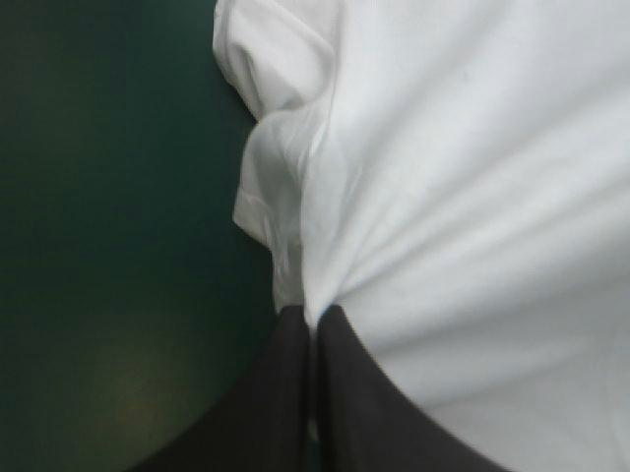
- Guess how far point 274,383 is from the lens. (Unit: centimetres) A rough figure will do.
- 8 cm
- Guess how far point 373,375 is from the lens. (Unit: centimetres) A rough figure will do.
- 8 cm
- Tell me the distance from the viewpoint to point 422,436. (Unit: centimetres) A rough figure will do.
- 7 cm
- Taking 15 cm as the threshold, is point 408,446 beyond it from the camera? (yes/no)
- no
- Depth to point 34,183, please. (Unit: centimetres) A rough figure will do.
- 29 cm
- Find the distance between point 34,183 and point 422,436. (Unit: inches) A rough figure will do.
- 11 in
